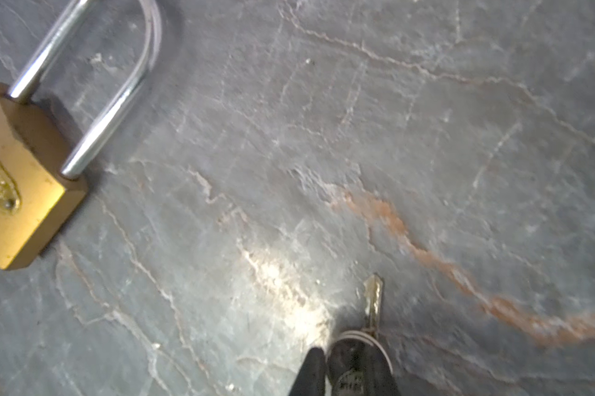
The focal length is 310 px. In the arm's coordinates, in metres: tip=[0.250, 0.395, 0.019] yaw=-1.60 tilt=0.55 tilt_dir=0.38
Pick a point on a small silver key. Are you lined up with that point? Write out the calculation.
Small silver key: pixel (373, 301)
Where the gripper would land: (339, 364)
Offset right in the image: about 0.010 m
Offset up in the image: about 0.016 m
Image right, in the arm's axes = (cos(yaw), sin(yaw)) = (cos(-1.60), sin(-1.60)) = (-0.029, -1.000)
Image up, in the arm's axes = (-sin(yaw), cos(yaw)) = (1.000, -0.029)
Move = offset right * image right + offset up * image up = 0.010 * (-0.029, -1.000) + 0.016 * (1.000, -0.029) = (0.016, -0.010) m
Target = tip + move = (0.250, 0.395) + (0.016, -0.010) = (0.266, 0.385) m
Distance to move = sqrt(0.016^2 + (-0.010)^2) = 0.019 m
Lined up (within 0.02 m)? 0.019 < 0.02, so yes
